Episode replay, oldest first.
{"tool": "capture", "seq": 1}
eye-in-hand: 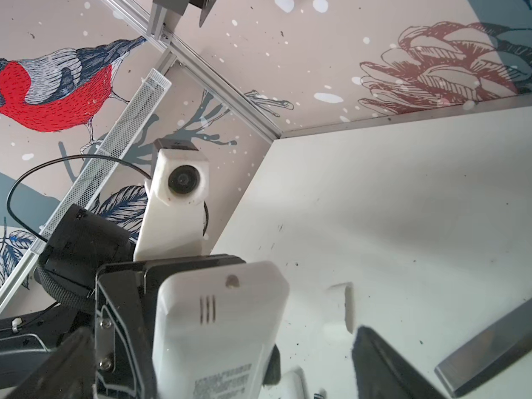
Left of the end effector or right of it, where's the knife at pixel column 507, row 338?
Right

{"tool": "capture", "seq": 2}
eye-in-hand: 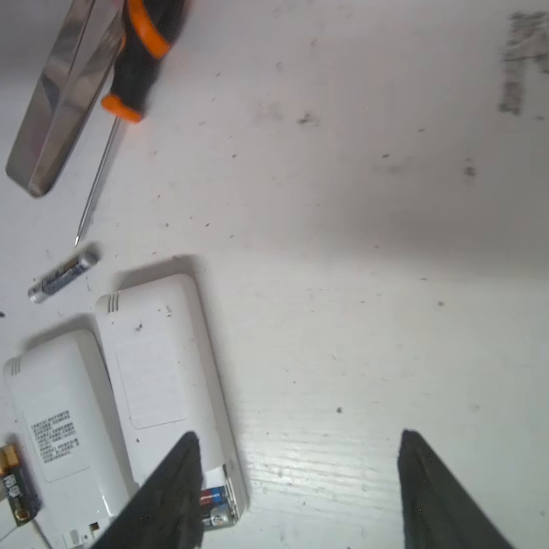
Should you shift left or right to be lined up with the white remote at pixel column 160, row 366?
Left

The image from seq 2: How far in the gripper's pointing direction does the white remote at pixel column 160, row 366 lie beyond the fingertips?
0.070m

